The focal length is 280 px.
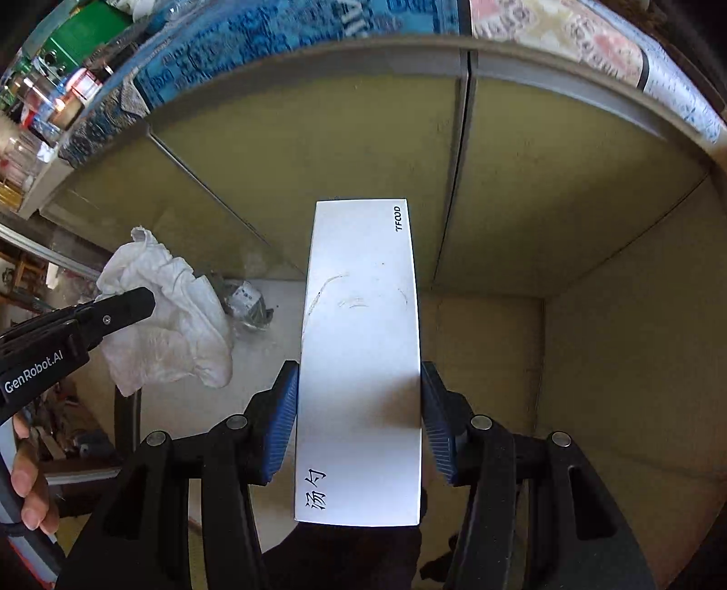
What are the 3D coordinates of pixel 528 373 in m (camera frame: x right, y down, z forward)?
(0.465, 0.201, 0.631)

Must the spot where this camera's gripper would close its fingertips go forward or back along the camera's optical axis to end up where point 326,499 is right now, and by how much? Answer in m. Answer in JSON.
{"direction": "back", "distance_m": 0.041}

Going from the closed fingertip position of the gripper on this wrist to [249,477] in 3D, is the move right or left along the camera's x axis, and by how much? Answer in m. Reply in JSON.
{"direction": "left", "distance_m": 0.029}

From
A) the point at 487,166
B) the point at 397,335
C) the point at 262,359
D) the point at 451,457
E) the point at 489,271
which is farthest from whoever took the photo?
the point at 262,359

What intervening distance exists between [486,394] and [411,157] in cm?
64.0

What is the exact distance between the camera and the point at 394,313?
115 millimetres

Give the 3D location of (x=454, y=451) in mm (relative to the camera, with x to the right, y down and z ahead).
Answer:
(27, 42, 65)

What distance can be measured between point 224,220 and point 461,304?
0.60 metres

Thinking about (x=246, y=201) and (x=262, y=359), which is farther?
(x=262, y=359)

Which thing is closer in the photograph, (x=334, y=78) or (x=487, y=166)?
(x=334, y=78)

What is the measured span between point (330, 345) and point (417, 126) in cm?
17.5

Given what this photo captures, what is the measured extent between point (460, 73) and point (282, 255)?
0.48 meters

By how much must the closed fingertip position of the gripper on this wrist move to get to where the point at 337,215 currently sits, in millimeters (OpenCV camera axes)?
(-10, -78, 5)

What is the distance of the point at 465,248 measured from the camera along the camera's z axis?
38.6 centimetres

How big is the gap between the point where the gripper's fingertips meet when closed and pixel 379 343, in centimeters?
2.8

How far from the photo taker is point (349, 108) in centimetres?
17.0

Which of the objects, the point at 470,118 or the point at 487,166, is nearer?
the point at 470,118

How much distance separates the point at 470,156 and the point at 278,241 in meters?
0.35

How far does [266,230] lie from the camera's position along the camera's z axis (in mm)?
420

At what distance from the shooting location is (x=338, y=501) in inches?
3.45

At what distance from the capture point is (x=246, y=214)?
364mm

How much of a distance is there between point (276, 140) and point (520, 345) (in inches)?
28.66

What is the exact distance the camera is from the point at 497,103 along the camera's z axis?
13.6 centimetres

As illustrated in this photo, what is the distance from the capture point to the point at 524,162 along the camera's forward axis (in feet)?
0.60

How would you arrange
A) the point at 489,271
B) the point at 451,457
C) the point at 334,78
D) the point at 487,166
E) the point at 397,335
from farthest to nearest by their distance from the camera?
the point at 489,271 → the point at 487,166 → the point at 334,78 → the point at 397,335 → the point at 451,457

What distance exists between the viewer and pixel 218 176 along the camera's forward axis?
26.7cm

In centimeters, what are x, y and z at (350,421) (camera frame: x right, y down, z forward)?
(-0.2, 4.6, 9.8)
